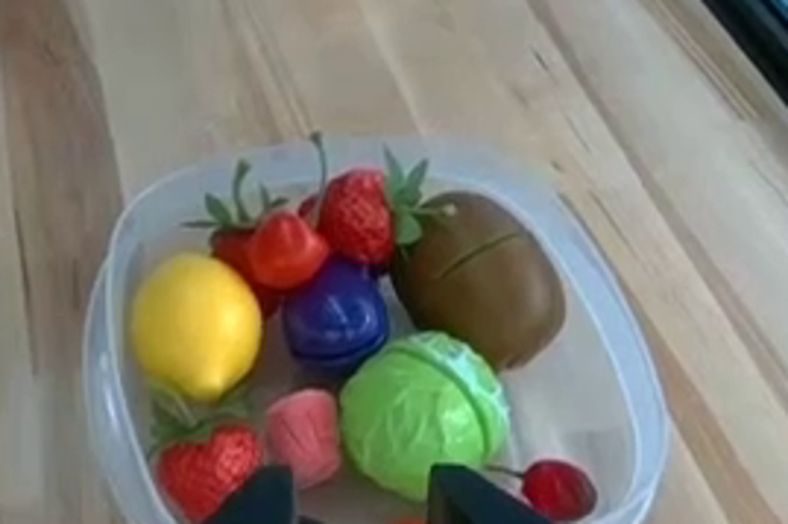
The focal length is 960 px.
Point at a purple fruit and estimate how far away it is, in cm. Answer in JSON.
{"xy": [335, 314], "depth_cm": 31.0}
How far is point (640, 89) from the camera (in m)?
0.46
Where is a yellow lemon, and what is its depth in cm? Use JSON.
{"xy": [191, 308], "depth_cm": 30.1}
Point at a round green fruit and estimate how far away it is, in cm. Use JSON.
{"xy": [426, 399], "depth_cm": 28.7}
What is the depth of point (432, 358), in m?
0.29
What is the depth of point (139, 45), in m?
0.45
